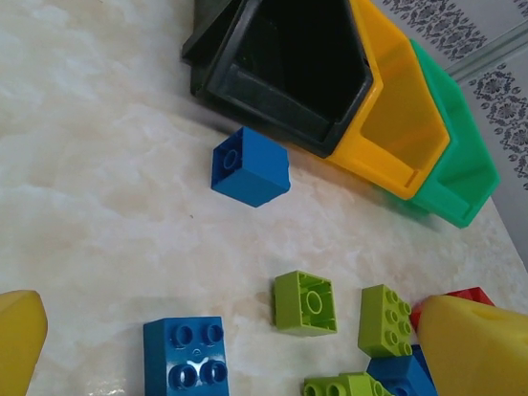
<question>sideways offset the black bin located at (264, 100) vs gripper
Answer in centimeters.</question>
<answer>Right by 2.1 cm</answer>
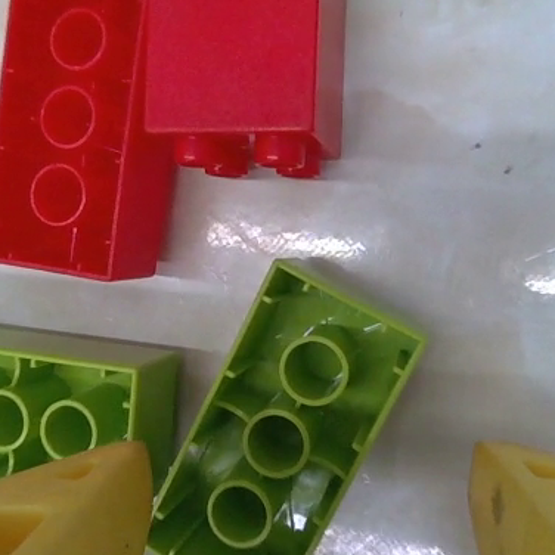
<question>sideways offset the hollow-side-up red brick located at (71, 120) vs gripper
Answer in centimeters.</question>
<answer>Left by 4.9 cm</answer>
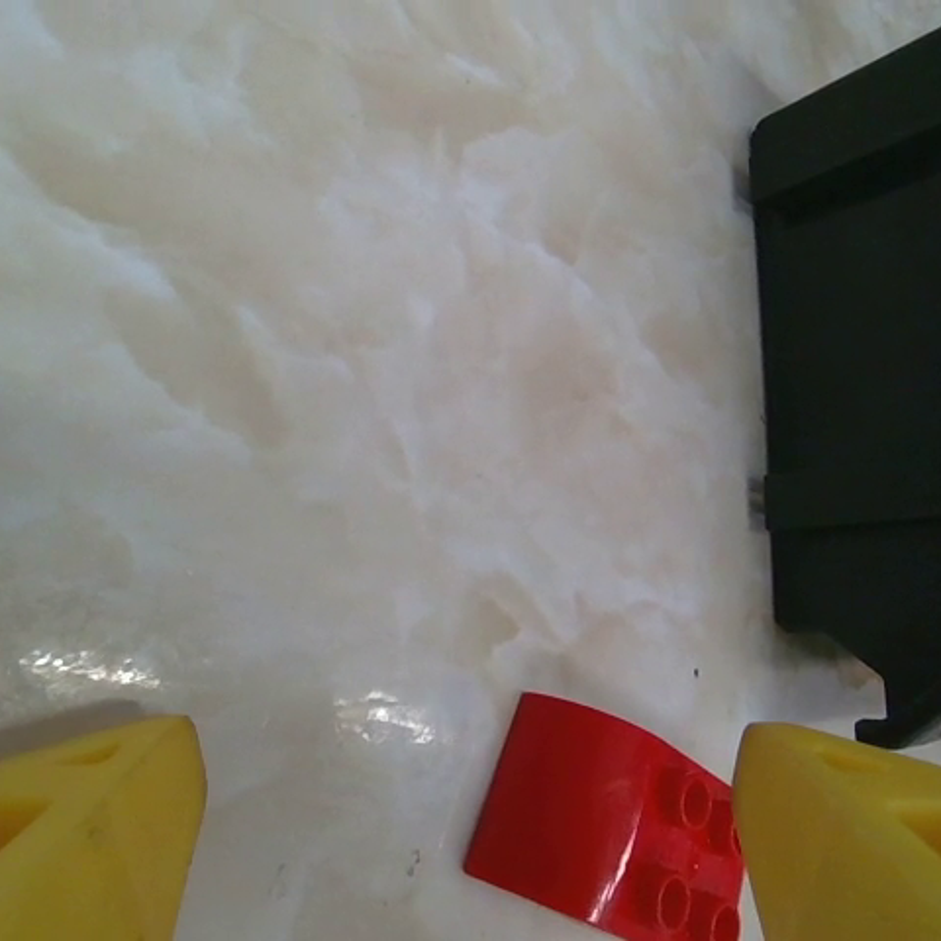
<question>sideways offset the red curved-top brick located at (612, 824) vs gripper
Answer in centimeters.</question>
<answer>Right by 2.3 cm</answer>
